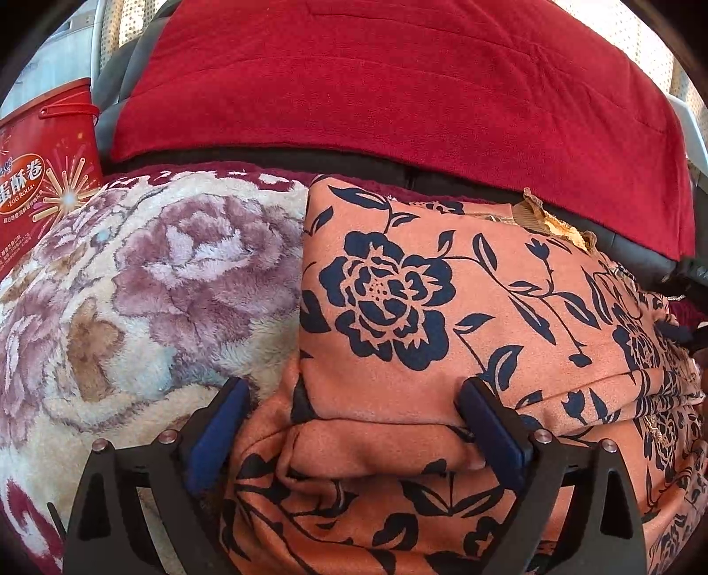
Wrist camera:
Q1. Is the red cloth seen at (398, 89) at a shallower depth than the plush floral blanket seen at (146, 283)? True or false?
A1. False.

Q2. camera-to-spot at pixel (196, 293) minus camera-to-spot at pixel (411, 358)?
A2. by 2.9 cm

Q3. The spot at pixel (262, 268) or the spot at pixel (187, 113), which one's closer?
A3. It looks like the spot at pixel (262, 268) is nearer.

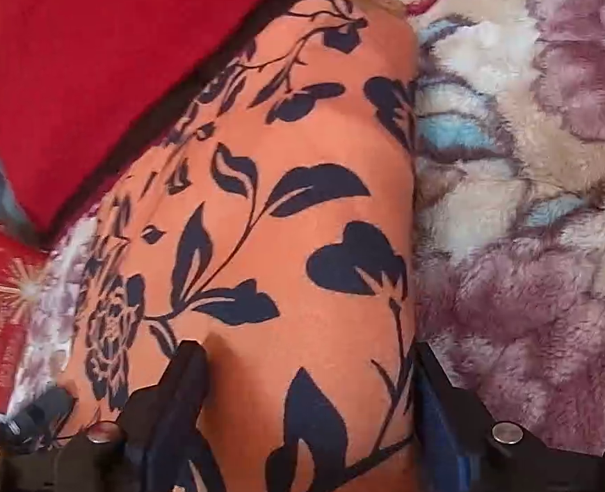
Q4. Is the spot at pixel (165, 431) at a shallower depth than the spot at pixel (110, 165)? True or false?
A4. True.

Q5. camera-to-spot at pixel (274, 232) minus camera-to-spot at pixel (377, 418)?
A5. by 3.2 cm

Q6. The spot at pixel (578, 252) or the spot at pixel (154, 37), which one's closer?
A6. It looks like the spot at pixel (578, 252) is nearer.

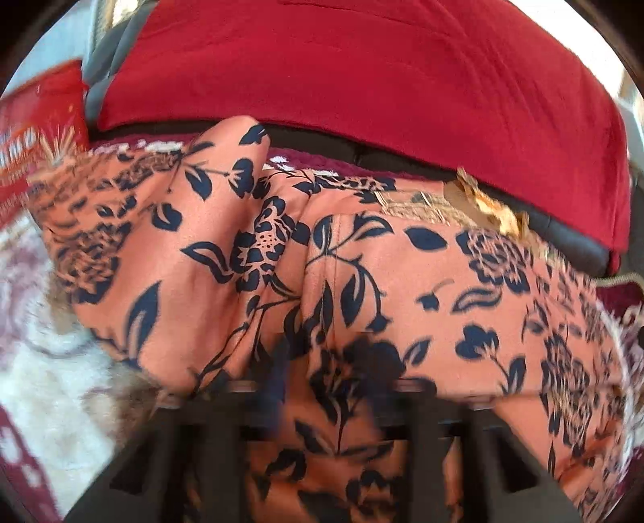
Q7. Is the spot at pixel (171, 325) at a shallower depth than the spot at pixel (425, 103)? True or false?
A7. True.

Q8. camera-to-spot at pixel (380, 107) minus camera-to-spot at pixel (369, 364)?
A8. by 19.7 cm

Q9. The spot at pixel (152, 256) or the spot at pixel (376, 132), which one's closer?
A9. It looks like the spot at pixel (152, 256) is nearer.

